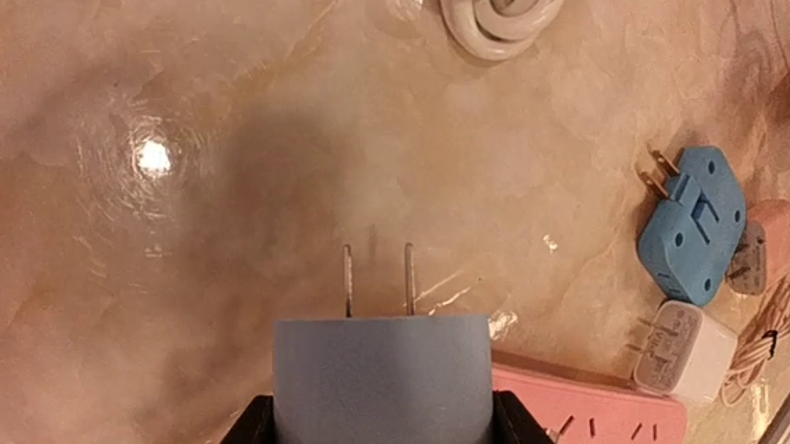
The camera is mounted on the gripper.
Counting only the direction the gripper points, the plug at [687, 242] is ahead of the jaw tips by 8.5 centimetres.
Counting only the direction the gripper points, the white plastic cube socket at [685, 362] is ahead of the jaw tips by 5.3 centimetres.
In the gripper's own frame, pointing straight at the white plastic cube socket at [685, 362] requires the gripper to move down.
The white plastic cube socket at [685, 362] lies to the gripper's right.
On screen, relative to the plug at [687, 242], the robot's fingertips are lower.
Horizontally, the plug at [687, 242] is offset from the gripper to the right.
